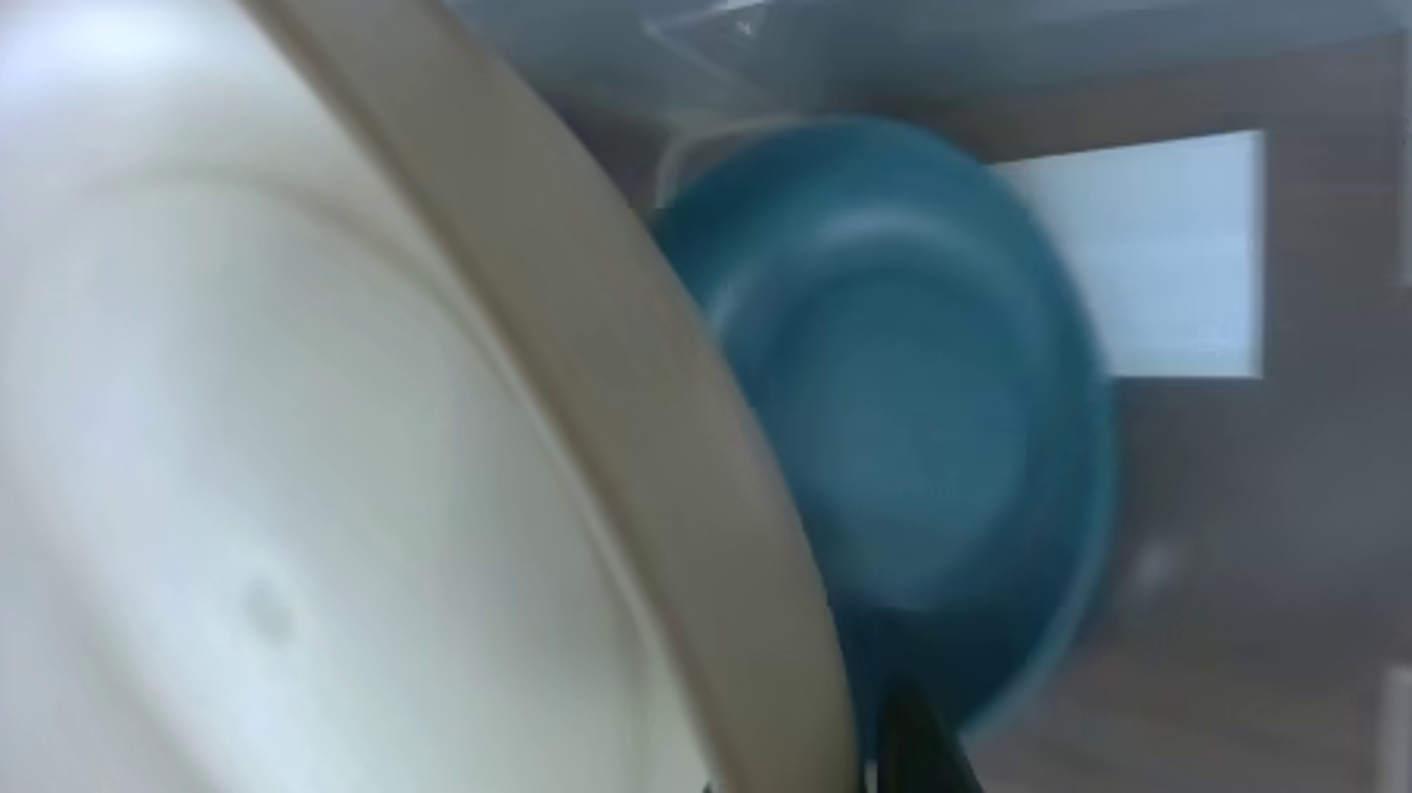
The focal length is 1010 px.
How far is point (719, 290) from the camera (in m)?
0.374
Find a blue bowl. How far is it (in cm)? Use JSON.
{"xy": [866, 262], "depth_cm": 34.9}
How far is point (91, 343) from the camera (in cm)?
13.5
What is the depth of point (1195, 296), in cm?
30.1
